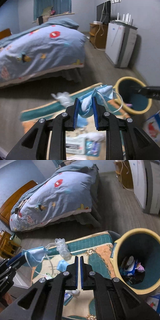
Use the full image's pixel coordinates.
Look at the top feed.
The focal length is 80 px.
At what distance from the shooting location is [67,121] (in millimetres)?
71

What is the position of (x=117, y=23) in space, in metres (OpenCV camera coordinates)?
(0.417, -0.664, 0.622)

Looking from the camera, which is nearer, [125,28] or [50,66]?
[50,66]

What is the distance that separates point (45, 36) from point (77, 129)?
58.4cm

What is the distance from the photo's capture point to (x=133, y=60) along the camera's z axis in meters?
0.835

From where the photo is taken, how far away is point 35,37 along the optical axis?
430 mm

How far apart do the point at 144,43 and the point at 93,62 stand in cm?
74.9

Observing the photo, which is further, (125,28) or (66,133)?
(125,28)

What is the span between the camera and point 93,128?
26.9 centimetres

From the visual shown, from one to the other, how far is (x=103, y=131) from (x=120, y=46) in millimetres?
844

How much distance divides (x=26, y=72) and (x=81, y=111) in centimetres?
58.6

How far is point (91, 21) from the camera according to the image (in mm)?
2231

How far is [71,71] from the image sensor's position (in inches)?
23.09

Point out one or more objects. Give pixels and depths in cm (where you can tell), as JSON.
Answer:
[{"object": "yellow-rimmed bin", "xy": [146, 105], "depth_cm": 29.3}, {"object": "white appliance", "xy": [120, 43], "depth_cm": 68.9}, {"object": "medicine box", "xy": [75, 146], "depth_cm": 20.0}, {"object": "blue face mask", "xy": [102, 92], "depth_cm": 14.1}, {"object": "printed bag", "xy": [156, 124]}]

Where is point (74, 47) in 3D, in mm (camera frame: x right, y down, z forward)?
(-32, -193, 423)

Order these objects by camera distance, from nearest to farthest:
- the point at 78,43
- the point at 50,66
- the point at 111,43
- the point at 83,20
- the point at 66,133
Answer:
1. the point at 66,133
2. the point at 78,43
3. the point at 50,66
4. the point at 111,43
5. the point at 83,20

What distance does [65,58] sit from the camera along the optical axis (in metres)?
0.444

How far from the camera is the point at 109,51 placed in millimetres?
998
